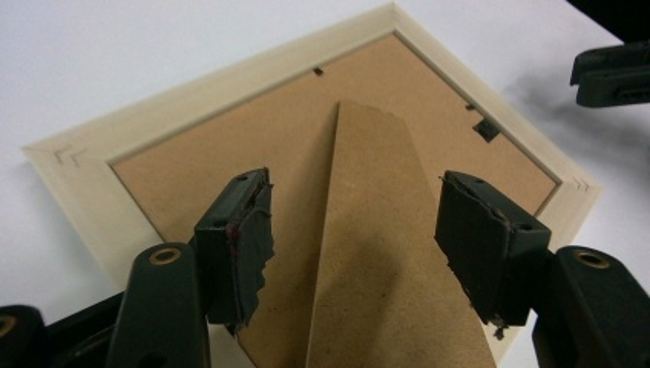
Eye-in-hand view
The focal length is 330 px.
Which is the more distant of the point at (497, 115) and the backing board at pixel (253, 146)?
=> the point at (497, 115)
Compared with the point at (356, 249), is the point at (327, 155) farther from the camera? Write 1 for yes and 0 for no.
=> 1
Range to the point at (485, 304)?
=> 7.6 cm
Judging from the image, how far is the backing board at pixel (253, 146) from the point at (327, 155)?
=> 4.0 cm
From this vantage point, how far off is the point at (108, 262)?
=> 12.9 cm
